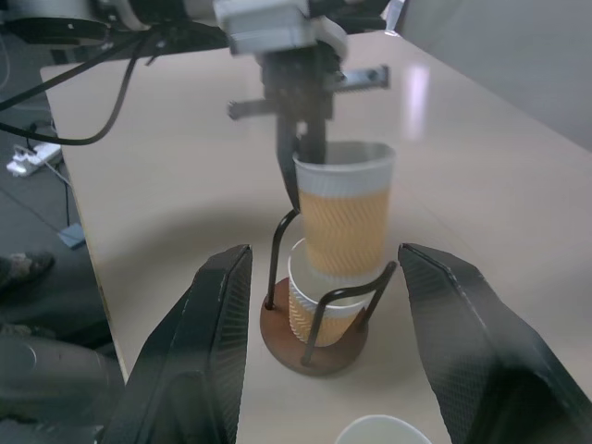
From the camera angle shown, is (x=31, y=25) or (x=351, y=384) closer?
(x=31, y=25)

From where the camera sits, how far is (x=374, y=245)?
251 millimetres

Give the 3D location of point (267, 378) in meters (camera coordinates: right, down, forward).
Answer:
(-0.020, 0.134, 0.309)

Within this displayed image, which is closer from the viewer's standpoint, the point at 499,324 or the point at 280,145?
the point at 499,324

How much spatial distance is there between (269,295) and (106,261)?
183mm

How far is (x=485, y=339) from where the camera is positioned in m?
0.06

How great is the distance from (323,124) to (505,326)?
0.19 meters

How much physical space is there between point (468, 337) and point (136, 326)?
0.33 meters

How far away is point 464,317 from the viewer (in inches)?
2.70

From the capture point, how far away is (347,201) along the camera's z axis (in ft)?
0.73

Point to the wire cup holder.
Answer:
(286, 344)

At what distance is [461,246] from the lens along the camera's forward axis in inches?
16.98

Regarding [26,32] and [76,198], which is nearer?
[26,32]

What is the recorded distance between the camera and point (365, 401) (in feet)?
0.98

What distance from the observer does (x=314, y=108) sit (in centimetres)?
22.7

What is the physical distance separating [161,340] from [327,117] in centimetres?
19.9

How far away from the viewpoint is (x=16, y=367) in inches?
15.11

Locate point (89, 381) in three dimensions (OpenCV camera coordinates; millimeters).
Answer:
(-256, 202, 457)
